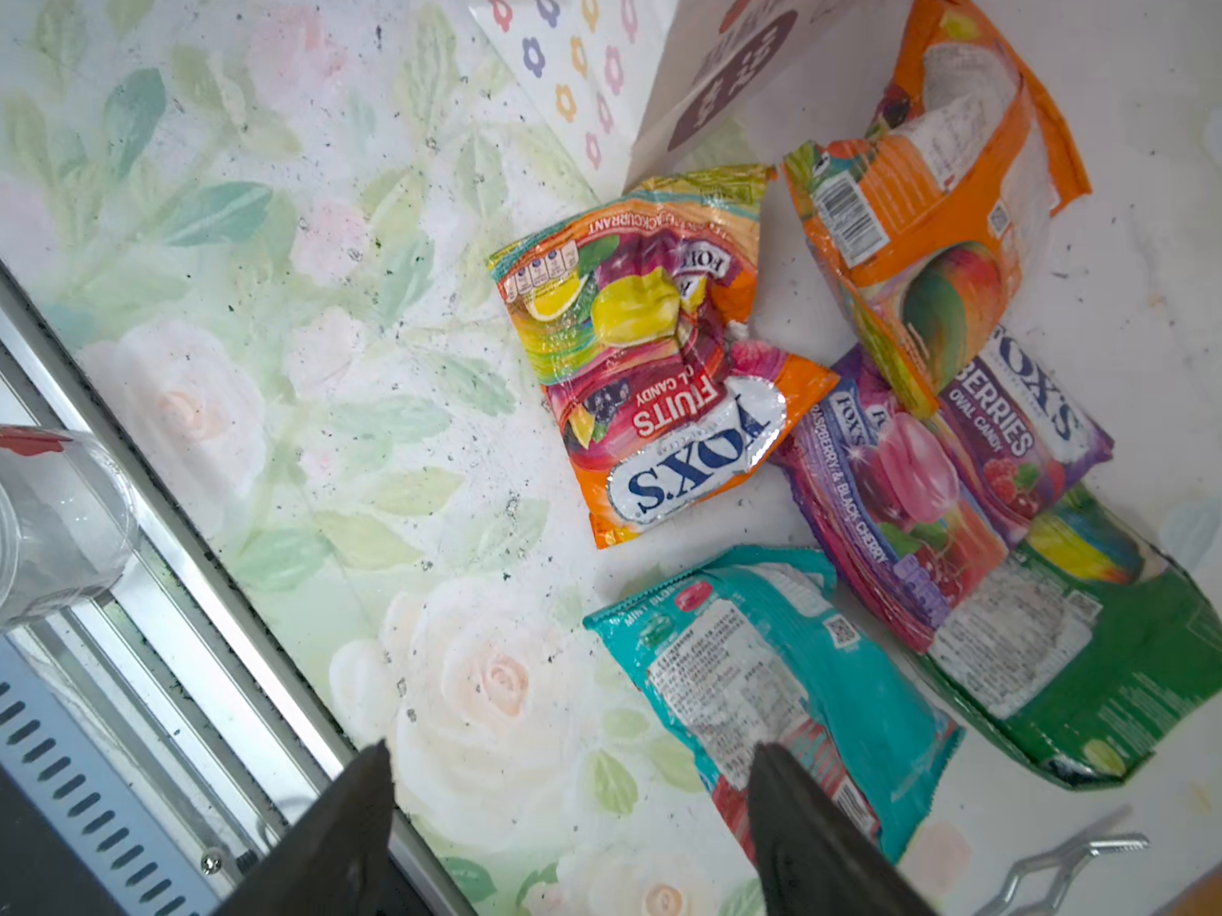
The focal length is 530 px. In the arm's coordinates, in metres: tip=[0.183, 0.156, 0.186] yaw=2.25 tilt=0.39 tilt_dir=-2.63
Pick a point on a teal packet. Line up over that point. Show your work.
Teal packet: at (770, 668)
Where the gripper would land: (542, 549)
Error right in the picture: about 0.093 m
Error up in the picture: about -0.034 m
Picture right, in the arm's axes = (cos(yaw), sin(yaw)) = (cos(2.25), sin(2.25)) = (-0.628, 0.778)
Picture up, in the arm's axes = (-sin(yaw), cos(yaw)) = (-0.778, -0.628)
Move = error right * picture right + error up * picture up = 0.093 * (-0.628, 0.778) + (-0.034) * (-0.778, -0.628) = (-0.032, 0.094) m
New position = tip + move = (0.183, 0.156) + (-0.032, 0.094) = (0.151, 0.250) m
Distance to move = sqrt((-0.032)^2 + 0.094^2) = 0.099 m
Lined up before moving (within 0.02 m)? 0.099 >= 0.02, so no
